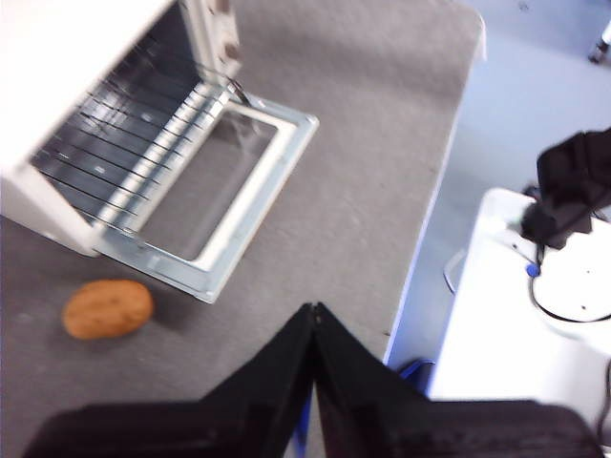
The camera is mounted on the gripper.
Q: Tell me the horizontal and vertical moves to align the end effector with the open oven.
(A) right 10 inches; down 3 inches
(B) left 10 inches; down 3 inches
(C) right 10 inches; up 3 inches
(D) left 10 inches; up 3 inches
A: (D) left 10 inches; up 3 inches
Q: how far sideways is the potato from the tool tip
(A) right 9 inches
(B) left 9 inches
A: (B) left 9 inches
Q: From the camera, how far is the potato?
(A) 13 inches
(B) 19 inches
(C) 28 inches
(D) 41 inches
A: (B) 19 inches
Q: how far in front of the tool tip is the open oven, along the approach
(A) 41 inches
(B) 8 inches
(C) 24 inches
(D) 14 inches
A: (D) 14 inches
